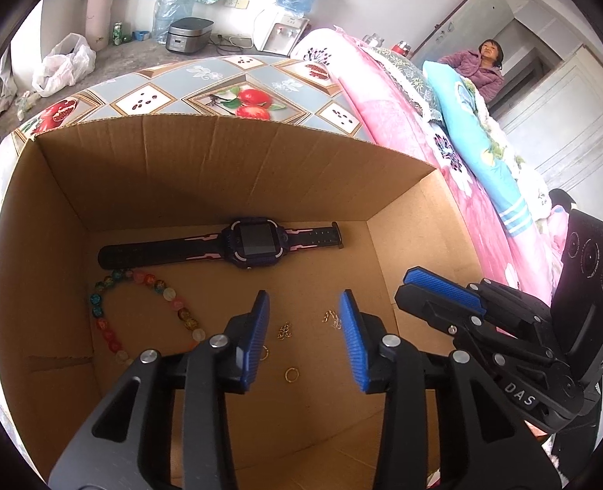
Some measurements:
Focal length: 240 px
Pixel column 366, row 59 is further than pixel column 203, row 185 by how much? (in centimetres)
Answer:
Roughly 29.2 centimeters.
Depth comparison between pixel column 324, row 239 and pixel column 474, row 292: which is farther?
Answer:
That would be pixel column 324, row 239.
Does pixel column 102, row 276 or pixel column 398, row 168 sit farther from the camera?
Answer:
I'd go with pixel column 398, row 168.
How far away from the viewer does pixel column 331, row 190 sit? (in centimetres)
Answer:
Somewhere near 19.3 centimeters.
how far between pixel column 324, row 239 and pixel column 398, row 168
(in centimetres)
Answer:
That's roughly 9.6 centimeters.
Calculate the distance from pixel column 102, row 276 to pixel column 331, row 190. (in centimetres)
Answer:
About 19.8 centimeters apart.
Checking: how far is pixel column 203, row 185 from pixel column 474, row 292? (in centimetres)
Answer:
I get 18.4 centimeters.
